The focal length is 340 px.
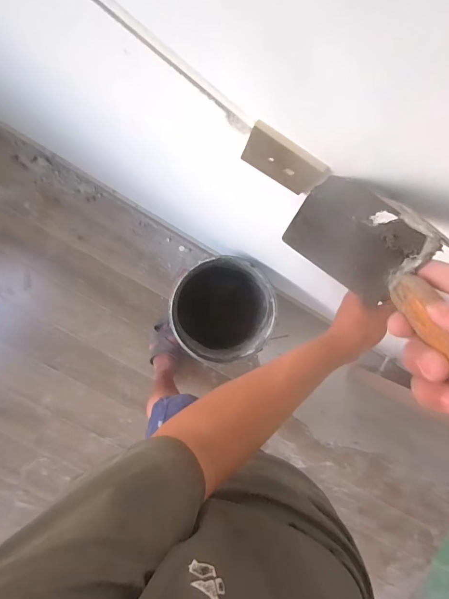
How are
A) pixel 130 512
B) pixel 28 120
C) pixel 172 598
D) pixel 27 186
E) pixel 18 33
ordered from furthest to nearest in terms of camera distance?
pixel 27 186
pixel 28 120
pixel 18 33
pixel 130 512
pixel 172 598

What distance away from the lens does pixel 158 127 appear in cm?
105.3

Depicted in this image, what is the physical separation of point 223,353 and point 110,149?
72.3cm

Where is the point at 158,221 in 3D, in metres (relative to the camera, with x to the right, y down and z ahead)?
(-0.236, -0.276, 1.229)

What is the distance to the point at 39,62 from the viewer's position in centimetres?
90.4

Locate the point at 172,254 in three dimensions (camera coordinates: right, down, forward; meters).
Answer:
(-0.190, -0.165, 1.258)

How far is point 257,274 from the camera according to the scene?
967 mm

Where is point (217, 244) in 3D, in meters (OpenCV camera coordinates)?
(-0.023, -0.193, 1.214)

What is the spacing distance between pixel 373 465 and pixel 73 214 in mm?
1432

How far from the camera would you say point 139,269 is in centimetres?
124.5

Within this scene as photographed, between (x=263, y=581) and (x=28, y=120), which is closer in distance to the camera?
(x=263, y=581)

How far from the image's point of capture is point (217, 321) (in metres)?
1.287

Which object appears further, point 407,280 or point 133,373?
point 133,373

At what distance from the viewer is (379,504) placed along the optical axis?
4.422ft

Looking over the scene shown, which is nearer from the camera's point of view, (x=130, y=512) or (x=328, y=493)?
(x=130, y=512)

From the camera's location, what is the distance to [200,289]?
4.111 feet

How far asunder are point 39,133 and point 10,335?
697mm

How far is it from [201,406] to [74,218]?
1.061m

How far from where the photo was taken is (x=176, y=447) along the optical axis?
0.305 meters

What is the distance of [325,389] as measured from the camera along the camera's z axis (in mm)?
1289

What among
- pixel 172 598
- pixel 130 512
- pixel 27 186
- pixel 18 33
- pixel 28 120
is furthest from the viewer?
pixel 27 186

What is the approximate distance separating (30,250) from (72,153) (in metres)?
0.368
